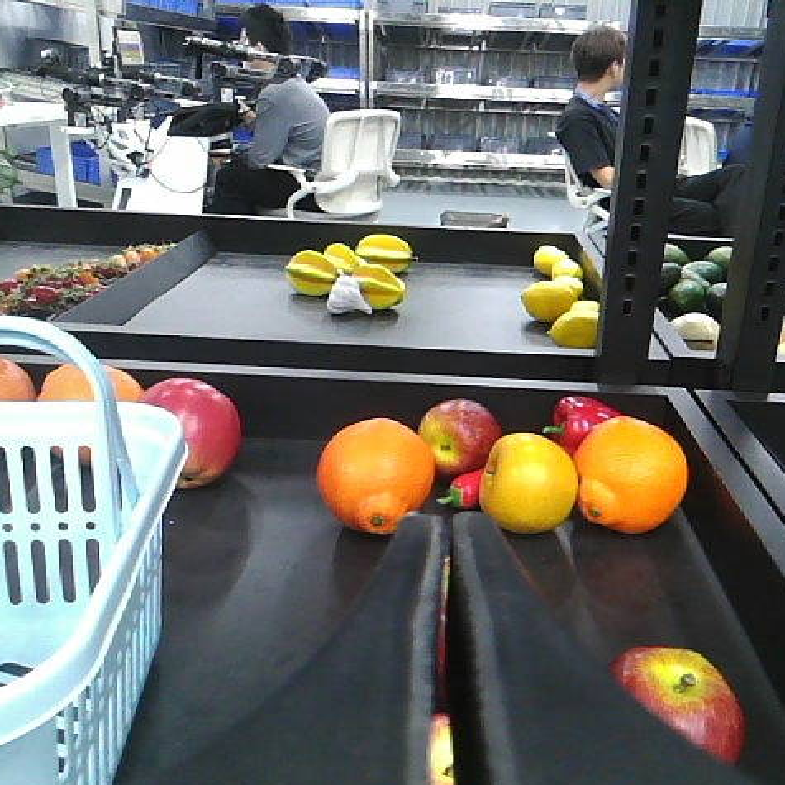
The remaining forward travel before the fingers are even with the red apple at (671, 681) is 23.2 cm.
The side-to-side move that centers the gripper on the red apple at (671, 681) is 11.9 cm to the right.
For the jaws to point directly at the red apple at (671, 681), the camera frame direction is down.
